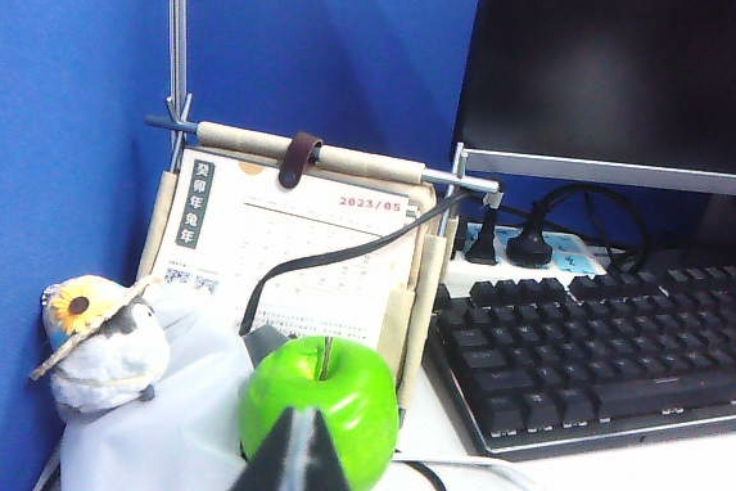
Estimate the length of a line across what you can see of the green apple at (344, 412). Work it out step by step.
Real size ≈ 7.7 cm
Opposite edges: (249, 382), (397, 430)
Size in pixels = √((397 − 249)² + (430 − 382)²) = 156 px
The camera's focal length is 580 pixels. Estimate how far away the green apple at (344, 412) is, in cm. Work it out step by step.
Distance = focal length × real size / size in pixels = 580 × 7.7 / 156 = 28.6 cm
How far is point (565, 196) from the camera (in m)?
0.540
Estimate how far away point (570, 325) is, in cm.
41.6
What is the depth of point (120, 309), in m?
0.294
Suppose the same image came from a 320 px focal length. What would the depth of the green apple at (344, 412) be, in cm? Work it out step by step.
Distance = focal length × real size / size in pixels = 320 × 7.7 / 156 = 15.8 cm
